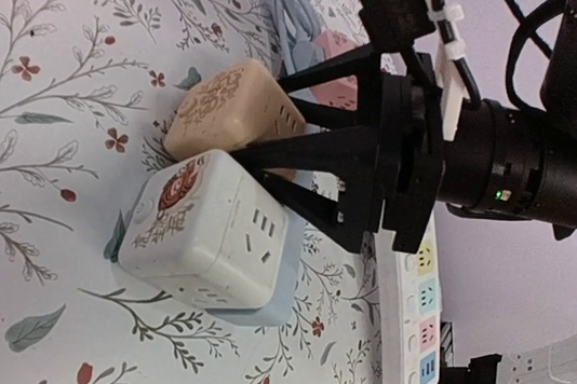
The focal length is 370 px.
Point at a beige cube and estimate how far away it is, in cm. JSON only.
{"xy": [238, 109], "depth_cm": 17.0}
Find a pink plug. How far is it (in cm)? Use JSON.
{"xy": [339, 93], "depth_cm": 29.2}
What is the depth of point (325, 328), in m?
0.308
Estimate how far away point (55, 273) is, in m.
0.152
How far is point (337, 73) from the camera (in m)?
0.194
